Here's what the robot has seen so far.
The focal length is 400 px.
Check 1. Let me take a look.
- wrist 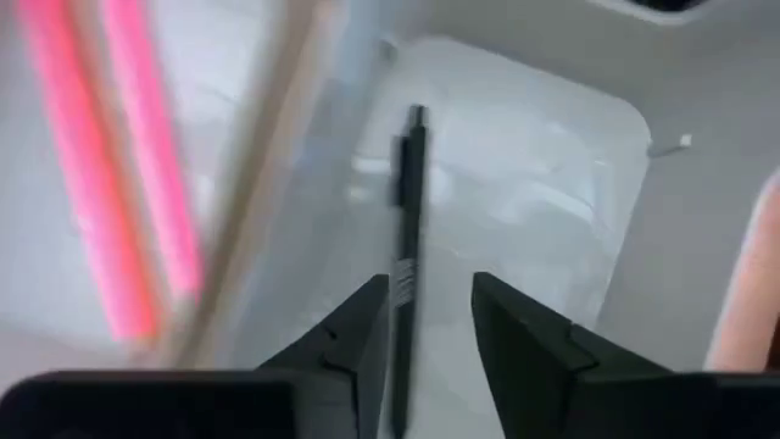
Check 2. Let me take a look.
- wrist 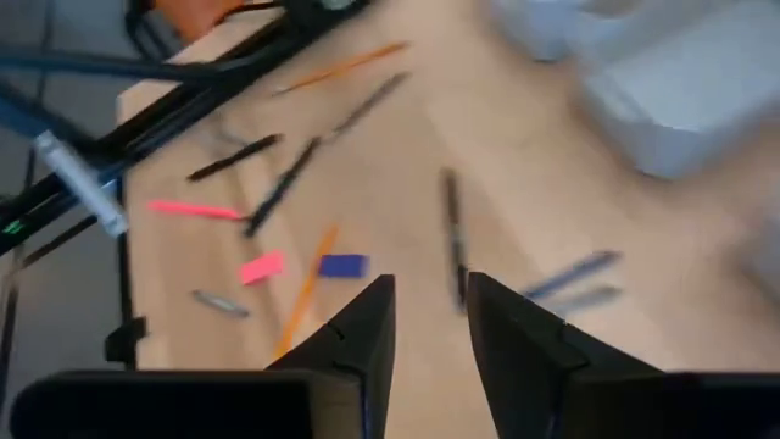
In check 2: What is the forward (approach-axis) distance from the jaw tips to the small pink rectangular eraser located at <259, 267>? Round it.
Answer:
29 cm
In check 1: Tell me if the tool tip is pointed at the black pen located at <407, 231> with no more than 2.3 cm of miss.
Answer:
Yes
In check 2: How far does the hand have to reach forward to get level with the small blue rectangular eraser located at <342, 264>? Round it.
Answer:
25 cm
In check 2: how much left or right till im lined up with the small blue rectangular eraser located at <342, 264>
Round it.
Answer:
Left 6 cm
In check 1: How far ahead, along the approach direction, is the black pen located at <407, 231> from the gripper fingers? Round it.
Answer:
7 cm
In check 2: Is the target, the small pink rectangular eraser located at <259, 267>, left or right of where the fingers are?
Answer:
Left
